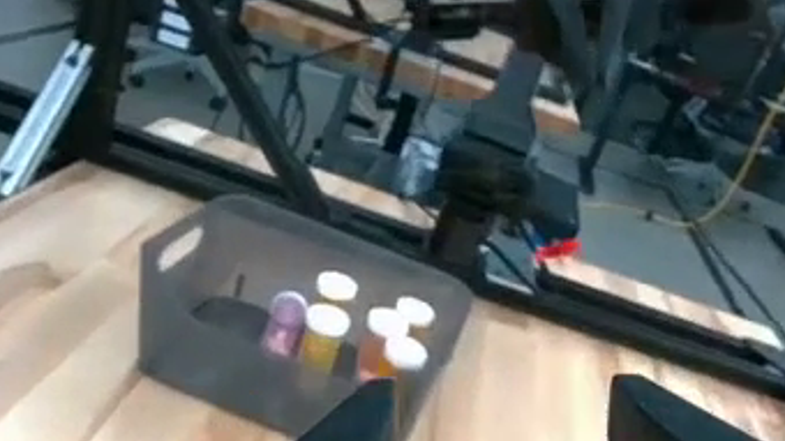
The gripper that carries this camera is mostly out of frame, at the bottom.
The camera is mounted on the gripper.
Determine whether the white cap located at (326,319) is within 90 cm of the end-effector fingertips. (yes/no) yes
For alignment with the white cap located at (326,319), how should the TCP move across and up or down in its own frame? 8.6 cm to the left and 12.5 cm down
